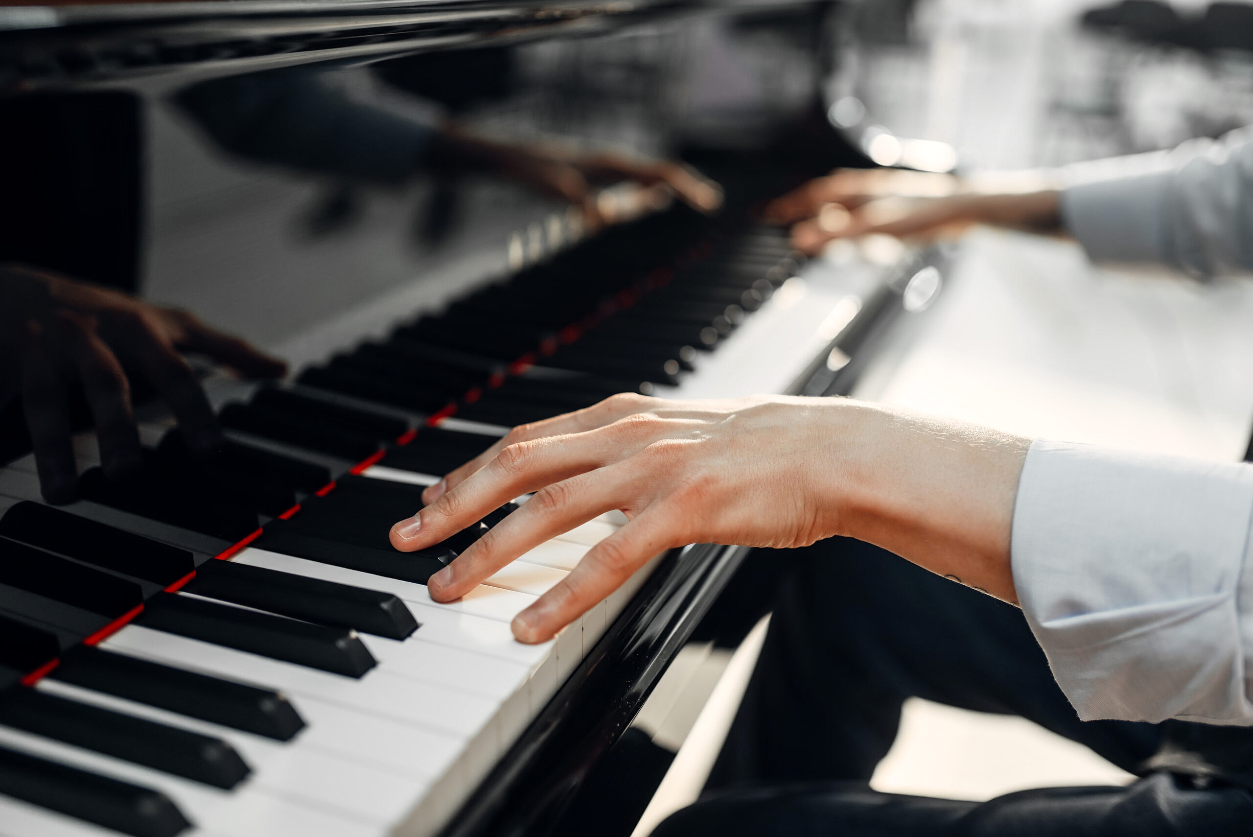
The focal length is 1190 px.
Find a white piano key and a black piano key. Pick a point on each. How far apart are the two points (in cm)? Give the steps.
White piano key: pixel (314, 682), depth ≈ 42.5 cm
Black piano key: pixel (182, 690), depth ≈ 41.2 cm
Difference in the image plane ≈ 4.3 cm
Depth difference = 42.5 - 41.2 = 1.3 cm
Straight-line distance = √(difference in the image plane² + depth difference²) = √(4.3² + 1.3²) = 4.5 cm
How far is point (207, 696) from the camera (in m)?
0.41
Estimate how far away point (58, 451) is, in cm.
46.1
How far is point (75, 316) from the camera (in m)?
0.46
